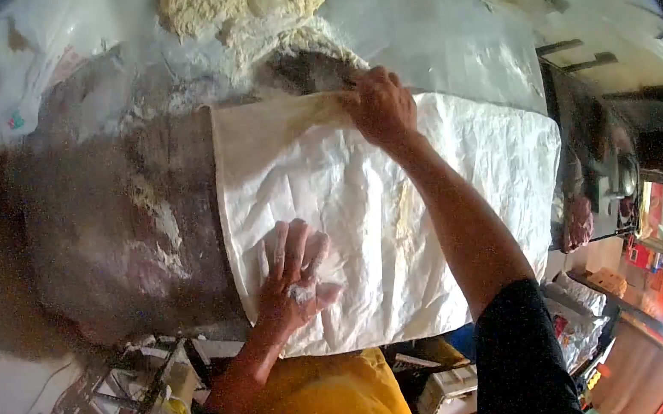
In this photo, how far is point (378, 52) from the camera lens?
41.7cm

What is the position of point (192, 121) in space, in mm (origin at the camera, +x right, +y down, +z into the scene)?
(-228, -146, 376)

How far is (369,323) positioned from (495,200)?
35.9 centimetres

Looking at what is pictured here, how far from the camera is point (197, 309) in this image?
40.6 cm

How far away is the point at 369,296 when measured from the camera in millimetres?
444

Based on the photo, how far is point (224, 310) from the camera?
0.41 meters

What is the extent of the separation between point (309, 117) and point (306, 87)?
2.09 inches

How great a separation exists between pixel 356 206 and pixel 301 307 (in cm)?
18.2

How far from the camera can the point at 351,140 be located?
1.299 ft

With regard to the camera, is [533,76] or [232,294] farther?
[533,76]

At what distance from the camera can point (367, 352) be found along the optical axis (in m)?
0.57

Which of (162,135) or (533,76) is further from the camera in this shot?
(533,76)

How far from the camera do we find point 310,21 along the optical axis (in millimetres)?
374

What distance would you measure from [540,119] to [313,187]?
0.57 m

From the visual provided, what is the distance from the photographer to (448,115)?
432mm

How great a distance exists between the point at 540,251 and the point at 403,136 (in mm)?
527

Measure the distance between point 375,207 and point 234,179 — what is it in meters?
0.23

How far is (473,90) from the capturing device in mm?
456

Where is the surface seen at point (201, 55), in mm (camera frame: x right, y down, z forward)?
(-221, -270, 362)

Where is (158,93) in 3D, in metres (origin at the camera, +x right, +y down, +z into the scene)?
(-0.302, -0.208, 0.359)

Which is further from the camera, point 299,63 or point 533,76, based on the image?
point 533,76
